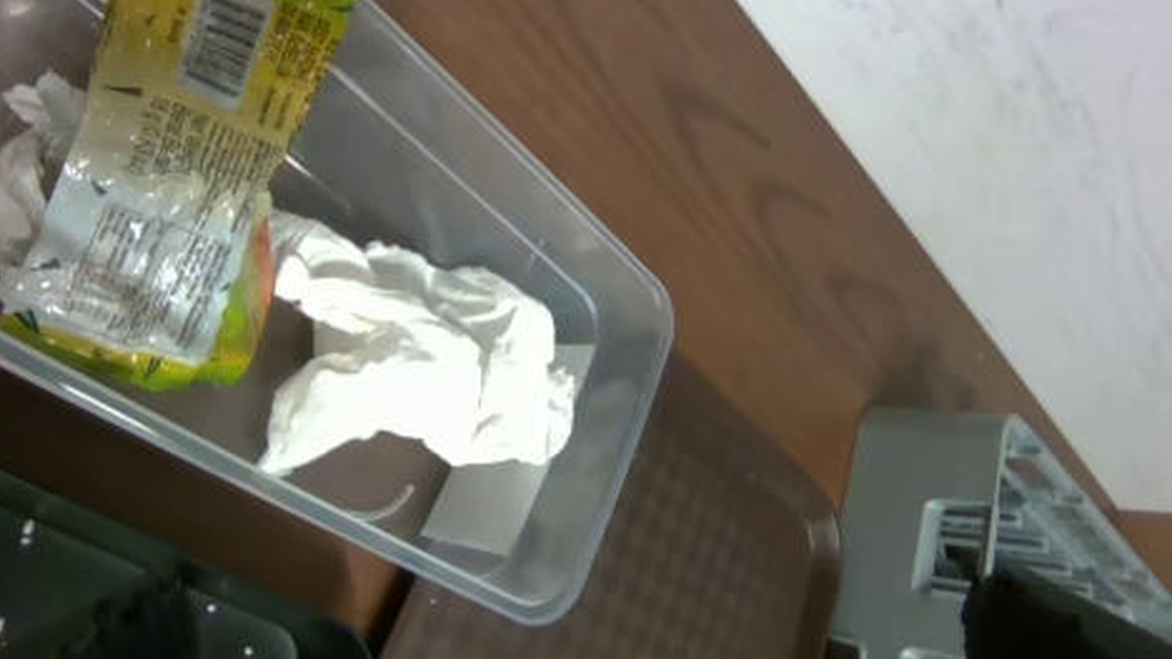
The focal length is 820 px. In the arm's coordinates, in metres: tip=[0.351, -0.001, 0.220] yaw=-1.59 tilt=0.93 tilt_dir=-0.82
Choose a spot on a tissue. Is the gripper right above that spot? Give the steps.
Tissue: pixel (434, 372)
Spot straight below the gripper: (76, 491)
Gap right in the image ~ 0.095 m
Gap up in the image ~ 0.042 m
Image right, in the arm's axes = (cos(yaw), sin(yaw)) = (cos(-1.59), sin(-1.59)) = (-0.019, -1.000)
Image up, in the arm's axes = (-sin(yaw), cos(yaw)) = (1.000, -0.019)
Move = gap right * image right + gap up * image up = 0.095 * (-0.019, -1.000) + 0.042 * (1.000, -0.019) = (0.040, -0.096) m
New position = tip + move = (0.351, -0.001) + (0.040, -0.096) = (0.391, -0.097) m
Distance to move = sqrt(0.040**2 + (-0.096)**2) = 0.104 m
Lined up (within 0.02 m)? 0.104 >= 0.02, so no
